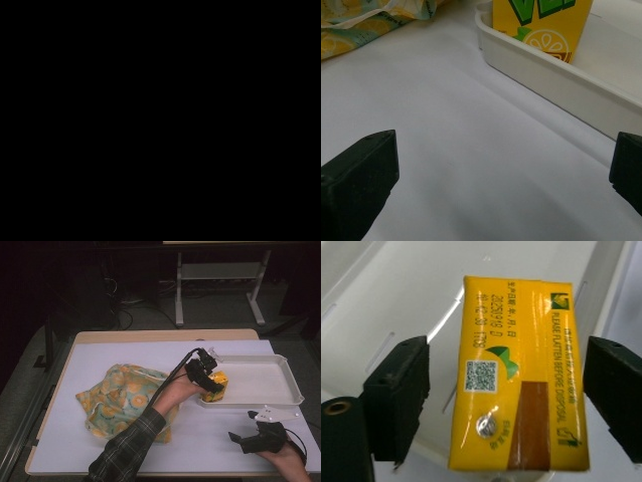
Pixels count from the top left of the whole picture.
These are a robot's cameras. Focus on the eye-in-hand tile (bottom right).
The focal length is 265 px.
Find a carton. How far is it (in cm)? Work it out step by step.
Pixel: (520, 375)
Edge pixels: (519, 280), (519, 469)
Apparent span = 469 - 280 = 189 px
True span ≈ 6.2 cm
Depth = focal length × true span / apparent span = 265 × 6.2 / 189 = 8.7 cm
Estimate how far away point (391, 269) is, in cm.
22.8
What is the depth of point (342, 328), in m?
0.205
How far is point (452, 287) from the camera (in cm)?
22.3
